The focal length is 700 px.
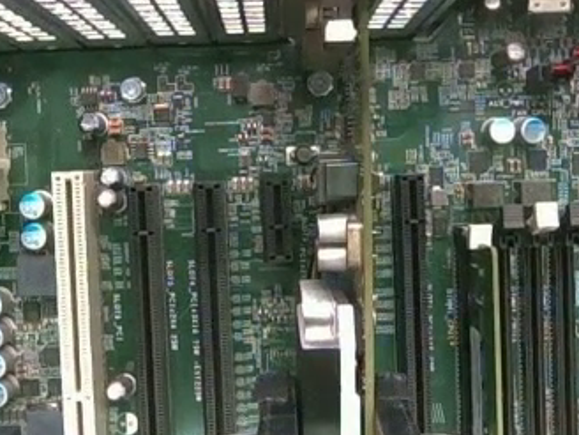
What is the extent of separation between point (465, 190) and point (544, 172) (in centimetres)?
2.6

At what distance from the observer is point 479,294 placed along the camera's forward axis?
0.211m

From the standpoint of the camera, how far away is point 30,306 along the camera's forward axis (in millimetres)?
218

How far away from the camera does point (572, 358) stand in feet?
0.727

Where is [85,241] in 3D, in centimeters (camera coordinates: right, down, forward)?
(-6.0, 0.7, 20.8)

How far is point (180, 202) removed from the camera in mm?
219

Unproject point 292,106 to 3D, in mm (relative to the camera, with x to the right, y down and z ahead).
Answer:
(1, -35, 218)

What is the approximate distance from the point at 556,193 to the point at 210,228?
0.110 meters

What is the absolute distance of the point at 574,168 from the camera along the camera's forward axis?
0.219 meters

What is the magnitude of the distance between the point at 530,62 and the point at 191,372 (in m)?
0.145

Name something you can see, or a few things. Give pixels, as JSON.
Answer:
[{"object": "gpu", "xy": [341, 336]}]

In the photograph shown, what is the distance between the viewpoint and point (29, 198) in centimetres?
21.1

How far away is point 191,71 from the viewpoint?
8.53 inches

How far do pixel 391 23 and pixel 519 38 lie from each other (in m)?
0.046

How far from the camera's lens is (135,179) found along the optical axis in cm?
21.8
